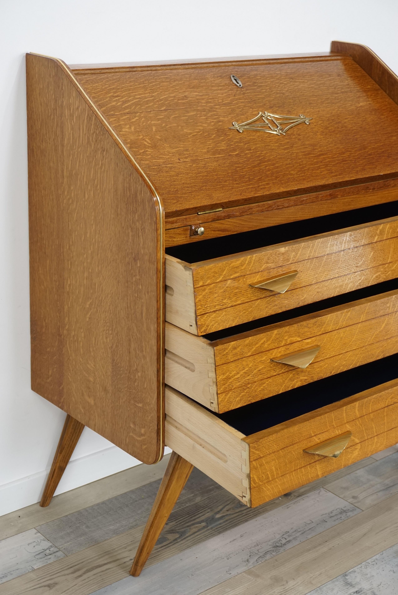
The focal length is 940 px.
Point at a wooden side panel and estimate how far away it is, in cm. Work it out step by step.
Pixel: (92, 268)
Edge pixels: (59, 63), (124, 450)
Size in pixels = √((124 − 59)² + (450 − 63)²) = 392 px
Physical size ≈ 73.5 cm
Distance = focal length × physical size ÷ size in pixels = 940 × 73.5 ÷ 392 = 176.2 cm
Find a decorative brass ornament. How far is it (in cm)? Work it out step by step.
Pixel: (268, 124)
Edge pixels: (229, 126), (311, 119)
Size in pixels = √((311 − 229)² + (126 − 119)²) = 82 px
Physical size ≈ 16.9 cm
Distance = focal length × physical size ÷ size in pixels = 940 × 16.9 ÷ 82 = 193.7 cm
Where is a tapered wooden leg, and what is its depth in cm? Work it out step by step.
Pixel: (162, 507)
Edge pixels: (133, 575), (182, 459)
Size in pixels = √((182 − 133)² + (575 − 459)²) = 126 px
Physical size ≈ 24.2 cm
Distance = focal length × physical size ÷ size in pixels = 940 × 24.2 ÷ 126 = 180.5 cm
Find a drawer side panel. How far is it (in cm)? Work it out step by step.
Pixel: (207, 443)
Edge pixels: (165, 387), (249, 505)
Size in pixels = √((249 − 165)² + (505 − 387)²) = 145 px
Physical size ≈ 24.9 cm
Distance = focal length × physical size ÷ size in pixels = 940 × 24.9 ÷ 145 = 161.4 cm
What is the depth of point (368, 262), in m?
1.75
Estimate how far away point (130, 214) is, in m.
1.64
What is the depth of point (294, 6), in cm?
223.9
